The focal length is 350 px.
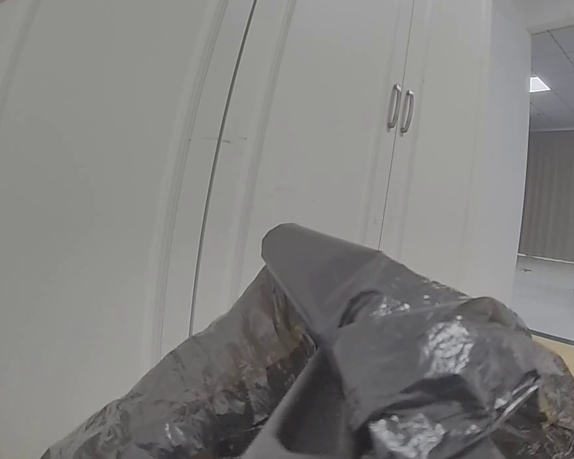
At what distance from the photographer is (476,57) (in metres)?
0.854

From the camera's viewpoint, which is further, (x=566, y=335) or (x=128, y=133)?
(x=566, y=335)

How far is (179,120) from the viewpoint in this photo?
0.525 meters

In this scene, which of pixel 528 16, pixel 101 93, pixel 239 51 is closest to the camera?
pixel 101 93

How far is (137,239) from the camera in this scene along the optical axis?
0.533m

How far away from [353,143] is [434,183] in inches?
11.47

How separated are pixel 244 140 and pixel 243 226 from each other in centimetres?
14.7

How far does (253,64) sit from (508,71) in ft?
7.439

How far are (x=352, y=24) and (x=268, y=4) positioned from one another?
0.657 feet

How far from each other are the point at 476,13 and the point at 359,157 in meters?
0.683

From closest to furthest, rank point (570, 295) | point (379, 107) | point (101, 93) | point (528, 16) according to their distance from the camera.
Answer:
point (101, 93)
point (379, 107)
point (528, 16)
point (570, 295)

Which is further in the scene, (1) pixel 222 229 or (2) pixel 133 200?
(1) pixel 222 229

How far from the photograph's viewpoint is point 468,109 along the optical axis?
0.866m

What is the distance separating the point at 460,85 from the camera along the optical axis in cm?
83.6

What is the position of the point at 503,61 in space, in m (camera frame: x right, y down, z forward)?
(1.480, -1.128, 1.876)

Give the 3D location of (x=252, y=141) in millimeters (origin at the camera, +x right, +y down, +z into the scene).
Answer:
(-62, -148, 591)

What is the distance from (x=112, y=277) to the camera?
524 millimetres

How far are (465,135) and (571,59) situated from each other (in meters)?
3.708

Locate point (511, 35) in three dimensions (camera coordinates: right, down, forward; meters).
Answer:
(1.625, -1.389, 1.900)

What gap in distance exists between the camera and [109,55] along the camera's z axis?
0.454 metres

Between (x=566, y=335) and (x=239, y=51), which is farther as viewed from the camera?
(x=566, y=335)

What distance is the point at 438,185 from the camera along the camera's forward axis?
85.0 cm

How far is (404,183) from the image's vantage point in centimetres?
78.8
